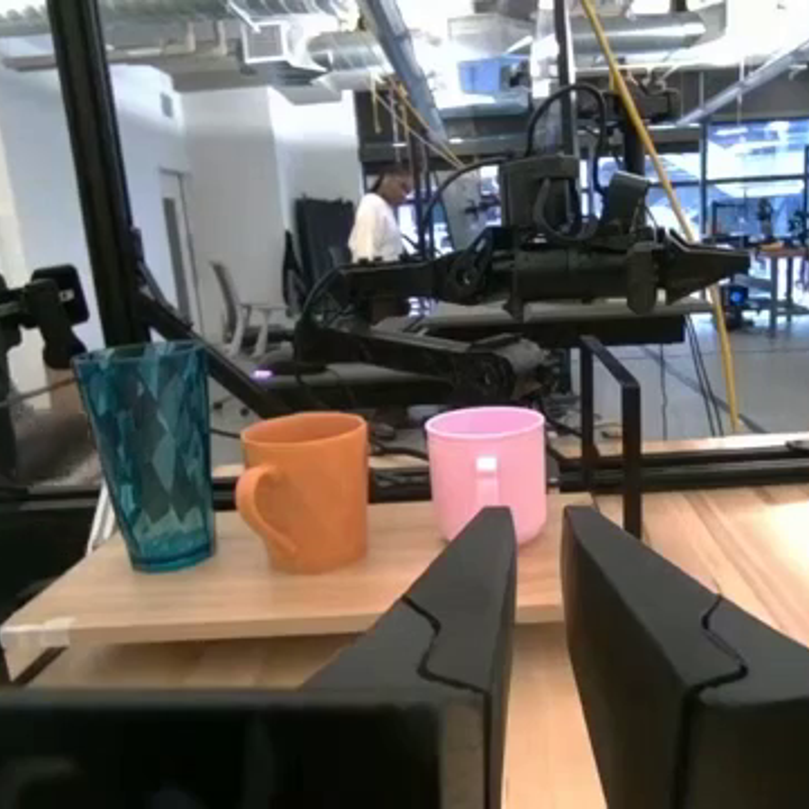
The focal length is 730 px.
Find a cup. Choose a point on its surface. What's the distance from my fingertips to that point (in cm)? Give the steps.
Where the fingertips would meet: at (547, 534), depth ≈ 10.9 cm
Cup: at (140, 380), depth ≈ 49.1 cm
Ahead = object depth - fingertip depth = 49.1 - 10.9 = 38.2 cm
Right of the fingertips ≈ -23.8 cm
Down from the fingertips ≈ -3.8 cm
Total distance = √(ahead² + right² + down²) = √(38.2² + (-23.8)² + (-3.8)²) = 45.2 cm
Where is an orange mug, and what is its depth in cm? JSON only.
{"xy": [300, 493], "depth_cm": 48.4}
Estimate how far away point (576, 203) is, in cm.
66.5
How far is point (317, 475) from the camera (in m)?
0.484
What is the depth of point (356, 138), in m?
5.476
